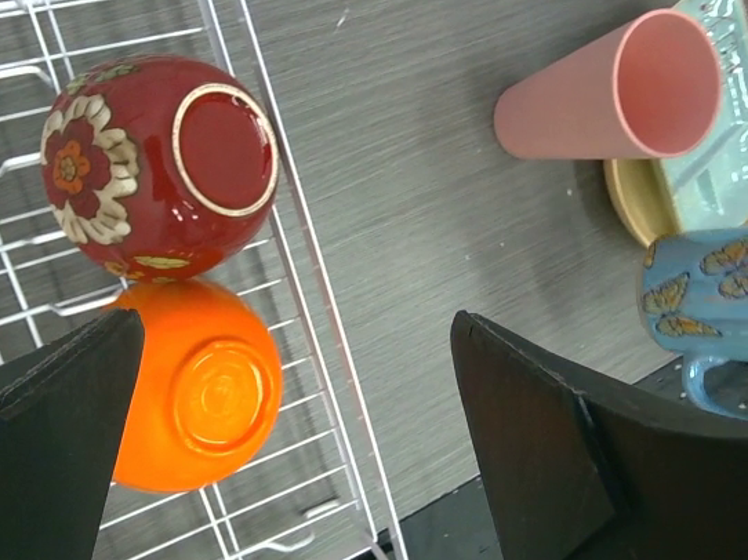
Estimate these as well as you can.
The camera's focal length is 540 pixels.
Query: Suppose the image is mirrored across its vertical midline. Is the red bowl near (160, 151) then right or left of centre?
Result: right
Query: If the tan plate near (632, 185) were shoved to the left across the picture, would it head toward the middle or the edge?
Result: the middle
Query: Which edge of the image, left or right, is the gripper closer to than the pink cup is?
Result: left
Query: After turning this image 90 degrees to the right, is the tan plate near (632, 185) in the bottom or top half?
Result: bottom
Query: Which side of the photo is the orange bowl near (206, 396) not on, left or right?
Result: right
